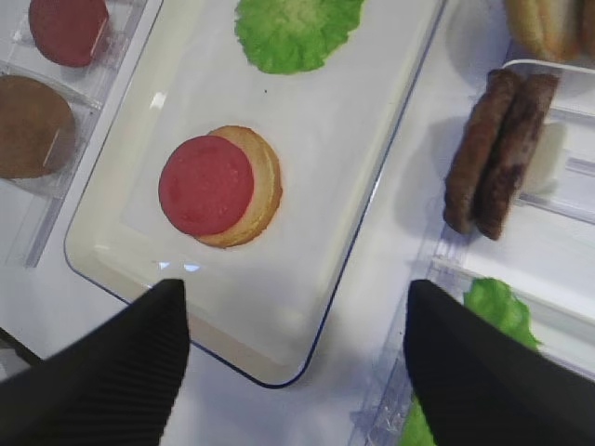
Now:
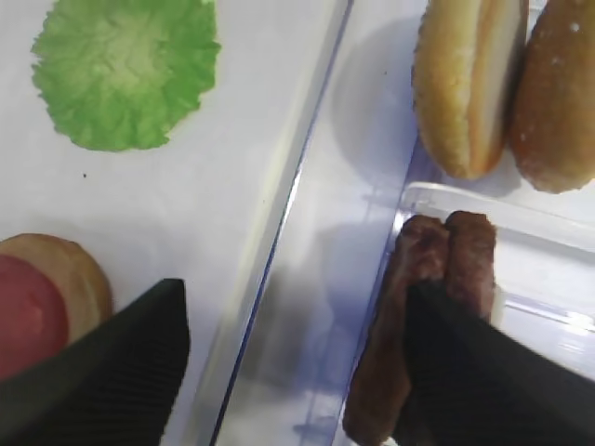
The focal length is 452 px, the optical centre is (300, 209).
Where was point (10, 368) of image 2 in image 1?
[217, 206]
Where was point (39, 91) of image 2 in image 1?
[238, 37]
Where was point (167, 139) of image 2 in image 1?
[323, 63]
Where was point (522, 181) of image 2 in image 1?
out of view
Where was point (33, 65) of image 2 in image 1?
[235, 20]
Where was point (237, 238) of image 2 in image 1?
[369, 129]
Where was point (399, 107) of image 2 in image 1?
[500, 30]
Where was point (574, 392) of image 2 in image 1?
on the gripper
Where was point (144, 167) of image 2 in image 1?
[306, 84]
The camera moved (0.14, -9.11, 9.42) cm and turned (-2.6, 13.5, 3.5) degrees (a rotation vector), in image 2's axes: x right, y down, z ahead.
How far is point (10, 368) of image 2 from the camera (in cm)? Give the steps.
Same point in image 1: (217, 206)
Lens distortion: small
Corrected for the turn = (217, 206) rotated by (2.6, -13.5, -3.5) degrees = (99, 193)
Disparity in y = 193 - 368 = -175 px
Pixels from centre = 193 - 209 = -16 px
Depth = (focal length * move down - pixels from centre * move ahead) / disparity = (452 * (-9.11) - (-16) * 9.42) / (-175) = (-4117.72 - (-150.72)) / (-175) = -3967 / (-175) = 22.7 cm
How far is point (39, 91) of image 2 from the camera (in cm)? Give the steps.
Same point in image 1: (238, 37)
Lens distortion: small
Corrected for the turn = (238, 37) rotated by (2.6, -13.5, -3.5) degrees = (109, 8)
Disparity in y = 8 - 91 = -83 px
Pixels from centre = 8 - 209 = -201 px
Depth = (focal length * move down - pixels from centre * move ahead) / disparity = (452 * (-9.11) - (-201) * 9.42) / (-83) = (-4117.72 - (-1893.42)) / (-83) = -2224.3 / (-83) = 26.8 cm
